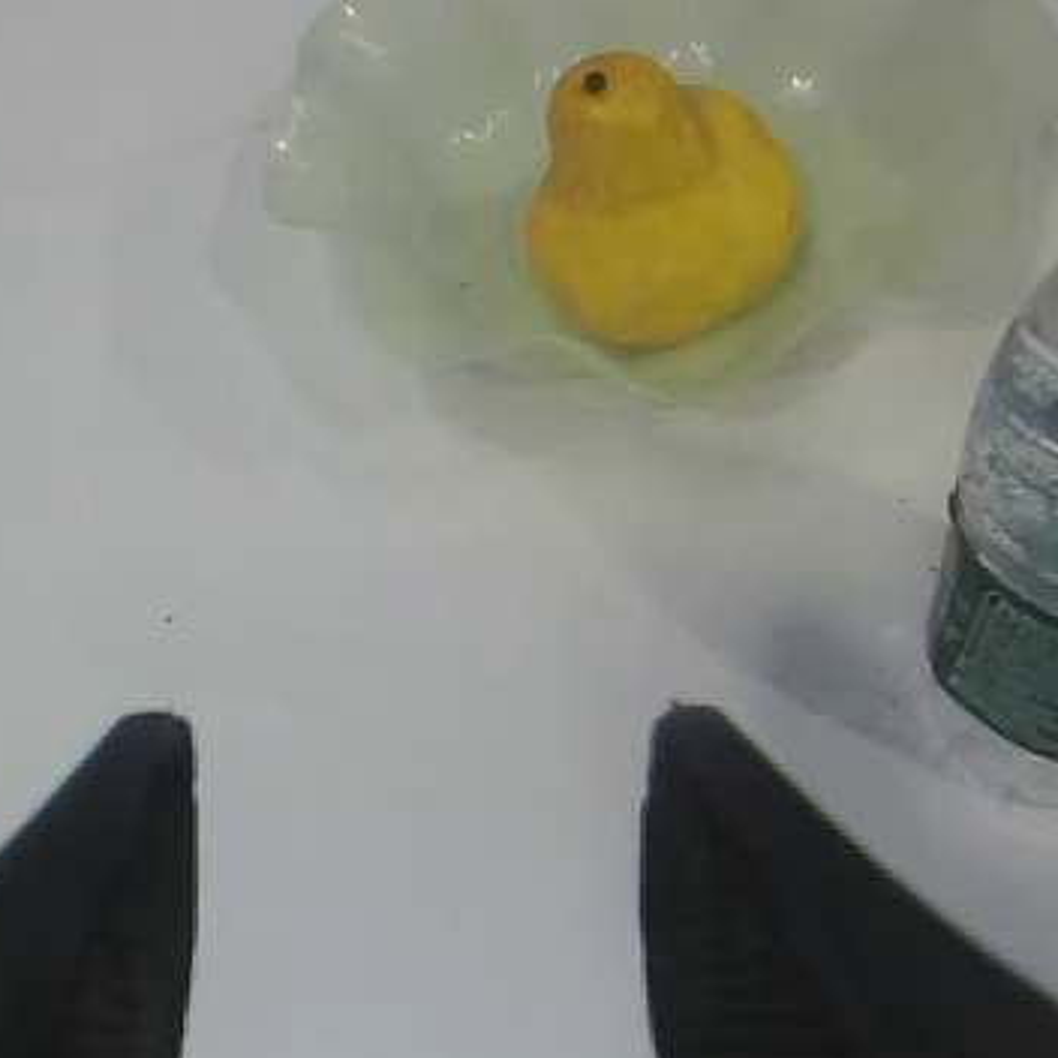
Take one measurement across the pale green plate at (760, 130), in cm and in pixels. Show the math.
Physical size ≈ 21.0 cm
Edges: (296, 76), (1037, 163)
Size in the image = √((1037 − 296)² + (163 − 76)²) = 746 px
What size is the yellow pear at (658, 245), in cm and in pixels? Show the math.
Physical size ≈ 7.0 cm
Edges: (639, 346), (690, 86)
Size in the image = √((690 − 639)² + (346 − 86)²) = 265 px
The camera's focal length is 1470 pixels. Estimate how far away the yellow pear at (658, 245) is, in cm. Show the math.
Depth = focal length × physical size ÷ size in the image = 1470 × 7.0 ÷ 265 = 38.8 cm
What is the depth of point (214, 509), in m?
0.42
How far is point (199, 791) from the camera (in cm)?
36.8
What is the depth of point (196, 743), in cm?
37.6
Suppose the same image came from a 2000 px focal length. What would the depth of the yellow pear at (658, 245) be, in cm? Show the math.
Depth = focal length × physical size ÷ size in the image = 2000 × 7.0 ÷ 265 = 52.8 cm
